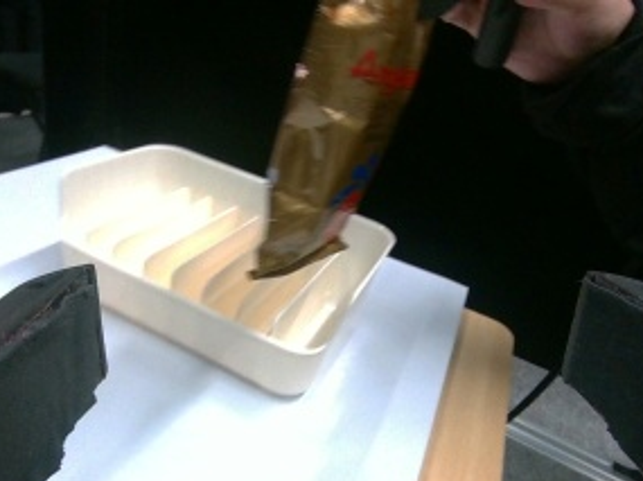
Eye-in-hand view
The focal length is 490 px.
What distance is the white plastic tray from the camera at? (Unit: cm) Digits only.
38.9
